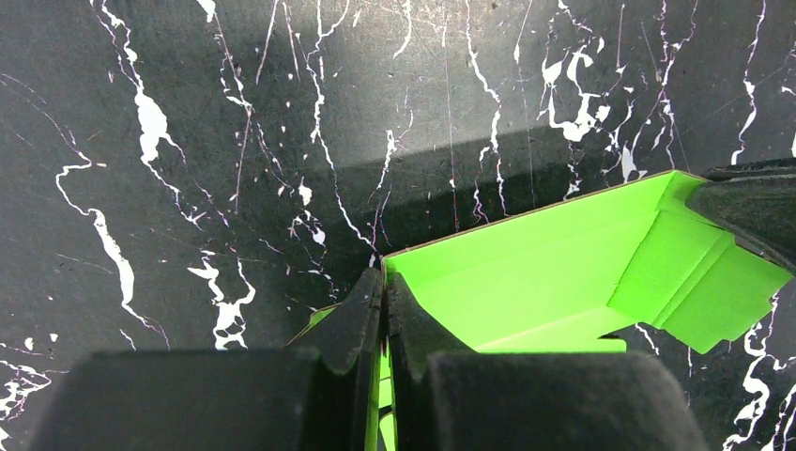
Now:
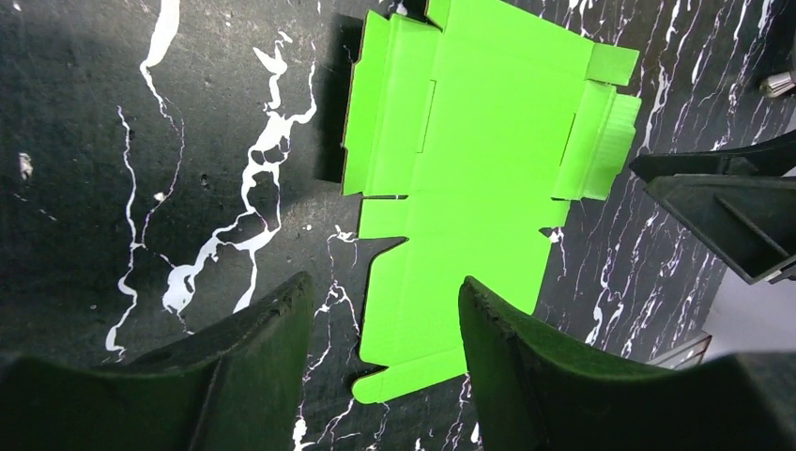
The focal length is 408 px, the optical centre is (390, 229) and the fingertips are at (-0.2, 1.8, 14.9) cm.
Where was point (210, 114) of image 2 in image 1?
[176, 317]
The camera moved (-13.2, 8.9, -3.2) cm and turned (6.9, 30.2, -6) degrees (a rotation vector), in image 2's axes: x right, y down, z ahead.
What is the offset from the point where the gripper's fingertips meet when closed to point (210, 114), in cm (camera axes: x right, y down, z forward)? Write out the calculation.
Same point in image 1: (176, 317)
Lens distortion: small
Without the rotation = (176, 317) rotated by (-6.9, -30.2, 6) degrees = (-309, 396)
Shift in x = -309 - 210 = -519 px
Pixels from centre = -309 - 390 = -699 px
Depth = (focal length · move right - pixels from centre · move ahead) / shift = (408 · (-13.2) - (-699) · (-3.2)) / (-519) = (-5385.6 - 2236.8) / (-519) = -7622.4 / (-519) = 14.7 cm
Right of the camera = (x - centre x) · depth / focal length = (210 - 390) · 14.7 / 408 = -6.5 cm
Down from the camera = (y - centre y) · depth / focal length = (114 - 229) · 14.7 / 408 = -4.1 cm
From the fingertips = (right, down, depth) - fingertips = (-6.5, -4.1, 14.7) - (-0.2, 1.8, 14.9) = (-6.3, -5.9, -0.2) cm
Would the fingertips close on that exact spot? no
